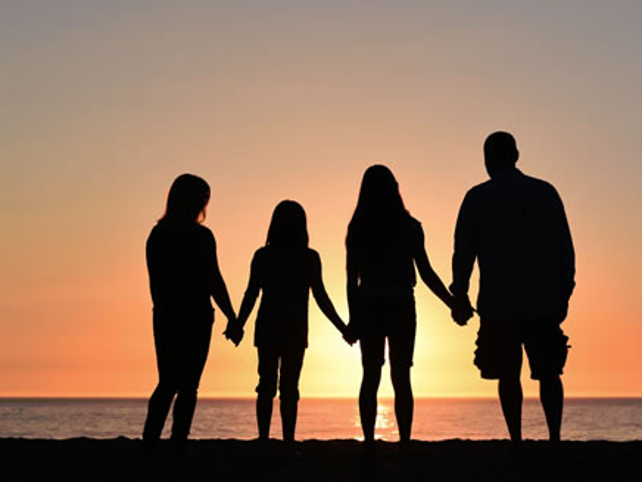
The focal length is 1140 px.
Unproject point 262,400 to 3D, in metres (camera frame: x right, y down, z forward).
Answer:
(-0.55, 1.50, 10.69)

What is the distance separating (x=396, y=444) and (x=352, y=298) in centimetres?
191

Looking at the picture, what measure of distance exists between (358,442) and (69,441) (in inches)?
117

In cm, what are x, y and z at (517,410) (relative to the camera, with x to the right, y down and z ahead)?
(160, 138, 919)

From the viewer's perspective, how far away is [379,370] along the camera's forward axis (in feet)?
31.4

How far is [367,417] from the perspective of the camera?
386 inches

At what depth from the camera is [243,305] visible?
10520mm

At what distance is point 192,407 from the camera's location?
9.87m

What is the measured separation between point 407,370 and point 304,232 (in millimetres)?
1748

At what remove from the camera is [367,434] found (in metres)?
9.81

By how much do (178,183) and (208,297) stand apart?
100 cm

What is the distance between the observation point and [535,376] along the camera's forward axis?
29.8ft

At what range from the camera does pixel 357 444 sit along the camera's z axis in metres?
11.3

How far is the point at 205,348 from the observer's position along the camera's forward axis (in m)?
9.58

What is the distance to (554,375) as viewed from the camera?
29.7 ft

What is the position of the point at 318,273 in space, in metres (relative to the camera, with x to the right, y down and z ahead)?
(-0.02, 0.30, 10.60)

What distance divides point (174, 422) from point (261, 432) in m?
1.30

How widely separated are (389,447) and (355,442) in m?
1.11
